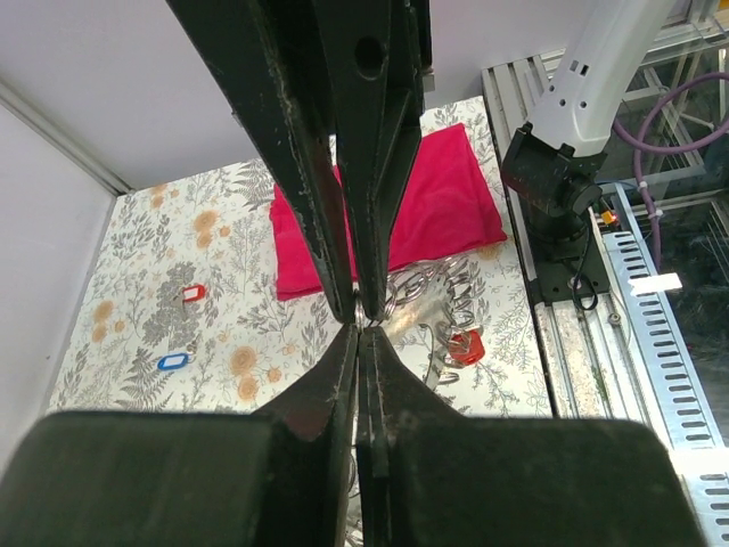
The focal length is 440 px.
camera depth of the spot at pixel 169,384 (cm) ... 61
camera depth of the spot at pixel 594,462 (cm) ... 3
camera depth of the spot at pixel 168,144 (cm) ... 82
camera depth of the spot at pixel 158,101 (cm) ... 74
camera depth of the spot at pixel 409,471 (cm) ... 3
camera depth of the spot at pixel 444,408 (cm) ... 8
